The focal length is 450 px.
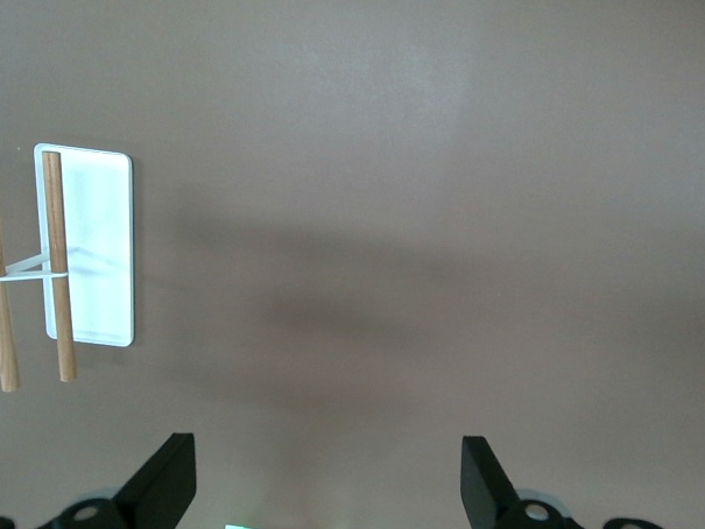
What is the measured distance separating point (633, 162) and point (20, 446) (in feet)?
2.860

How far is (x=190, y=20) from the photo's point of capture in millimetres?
480

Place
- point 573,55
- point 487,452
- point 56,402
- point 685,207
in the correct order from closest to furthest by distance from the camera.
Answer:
point 487,452 → point 573,55 → point 685,207 → point 56,402

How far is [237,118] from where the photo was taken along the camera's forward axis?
0.505 metres

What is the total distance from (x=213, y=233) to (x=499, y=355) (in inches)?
15.27

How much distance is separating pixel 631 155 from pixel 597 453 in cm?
40.3

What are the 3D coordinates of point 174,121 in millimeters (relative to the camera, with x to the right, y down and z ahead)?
(-198, -159, 507)

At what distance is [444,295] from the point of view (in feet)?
1.823

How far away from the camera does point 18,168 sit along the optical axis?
52.2 cm

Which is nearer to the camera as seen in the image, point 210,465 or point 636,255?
point 636,255

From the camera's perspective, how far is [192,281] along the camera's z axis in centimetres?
55.5

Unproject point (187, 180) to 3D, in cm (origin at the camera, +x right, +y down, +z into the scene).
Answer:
(-19.0, -9.7, 52.4)

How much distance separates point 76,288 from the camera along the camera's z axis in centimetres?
55.6

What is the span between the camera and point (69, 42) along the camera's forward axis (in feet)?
1.600

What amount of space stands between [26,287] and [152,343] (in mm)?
165

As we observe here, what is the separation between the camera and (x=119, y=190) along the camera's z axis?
1.719 ft

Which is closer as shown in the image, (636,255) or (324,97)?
(324,97)

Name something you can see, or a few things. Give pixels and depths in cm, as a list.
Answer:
- rack (100, 247): 54.3 cm
